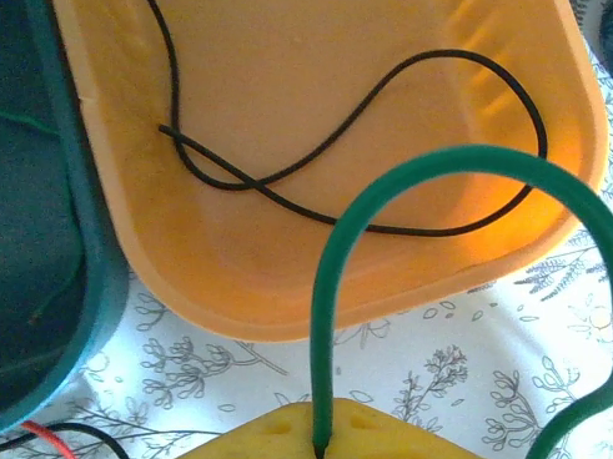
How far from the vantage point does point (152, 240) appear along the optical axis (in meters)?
0.156

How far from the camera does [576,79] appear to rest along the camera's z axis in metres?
0.163

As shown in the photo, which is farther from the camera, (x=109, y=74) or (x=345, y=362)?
(x=345, y=362)

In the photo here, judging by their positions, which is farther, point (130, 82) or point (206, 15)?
point (206, 15)

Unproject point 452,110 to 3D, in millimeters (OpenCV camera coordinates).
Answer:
(66, -54, 222)

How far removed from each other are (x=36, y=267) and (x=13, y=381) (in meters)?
0.047

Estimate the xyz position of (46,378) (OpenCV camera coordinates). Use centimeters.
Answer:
(-7.6, 4.4, 14.1)

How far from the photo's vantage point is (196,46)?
0.221 metres

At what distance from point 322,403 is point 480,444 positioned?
0.542ft

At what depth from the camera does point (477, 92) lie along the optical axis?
217mm

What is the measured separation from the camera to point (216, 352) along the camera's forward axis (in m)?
0.208

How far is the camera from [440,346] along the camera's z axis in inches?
8.36

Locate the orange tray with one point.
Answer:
[284,299]

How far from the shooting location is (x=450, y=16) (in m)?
0.222

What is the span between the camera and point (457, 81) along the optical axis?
223 millimetres

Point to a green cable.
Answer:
[458,159]

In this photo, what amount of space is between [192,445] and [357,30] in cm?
19.8

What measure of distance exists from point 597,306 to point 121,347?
0.212 metres
